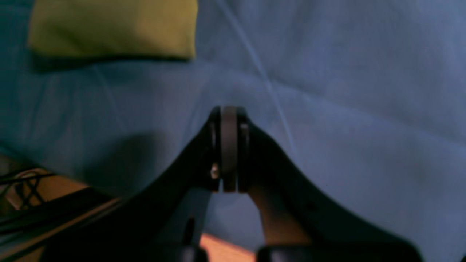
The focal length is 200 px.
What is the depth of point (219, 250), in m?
0.193
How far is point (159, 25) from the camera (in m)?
0.178
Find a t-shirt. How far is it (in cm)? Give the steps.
Position in the image: (112, 29)
Endpoints: (29, 29), (194, 29)
Span in the image = 194 - 29 = 165 px
Actual span ~ 14.9 cm
Depth = focal length * actual span / span in the image = 200 * 14.9 / 165 = 18.1 cm
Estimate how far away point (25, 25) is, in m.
0.206
